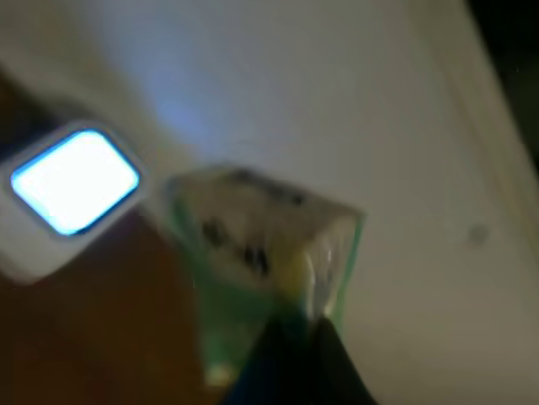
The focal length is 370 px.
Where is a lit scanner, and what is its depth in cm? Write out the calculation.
Location: (65, 185)
Opposite edges: (14, 156), (83, 248)
Size in the image = √((83 − 14)² + (248 − 156)²) = 115 px
Actual size ≈ 9.7 cm
Distance = focal length × actual size ÷ size in the image = 370 × 9.7 ÷ 115 = 31.2 cm
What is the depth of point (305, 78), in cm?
30.4
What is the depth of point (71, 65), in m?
0.369
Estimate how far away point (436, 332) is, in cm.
44.4
